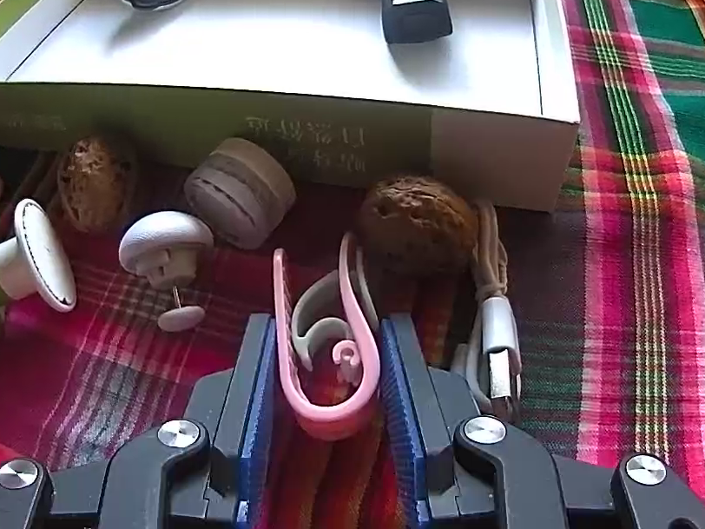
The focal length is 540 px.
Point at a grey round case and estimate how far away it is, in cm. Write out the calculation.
Pixel: (239, 192)
Opposite edges: (203, 160), (278, 224)
Apparent size = sqrt((278 - 203)^2 + (224 - 160)^2) = 99 px
Actual size: about 2.7 cm
Depth = focal length * actual size / apparent size = 540 * 2.7 / 99 = 14.7 cm
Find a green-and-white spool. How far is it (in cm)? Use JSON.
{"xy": [7, 270], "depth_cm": 12.5}
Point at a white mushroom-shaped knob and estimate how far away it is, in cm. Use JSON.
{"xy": [165, 248], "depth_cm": 13.0}
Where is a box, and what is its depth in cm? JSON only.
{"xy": [293, 127], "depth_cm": 14.5}
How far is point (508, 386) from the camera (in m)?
0.099
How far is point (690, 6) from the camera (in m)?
0.210
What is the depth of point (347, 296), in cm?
12.0
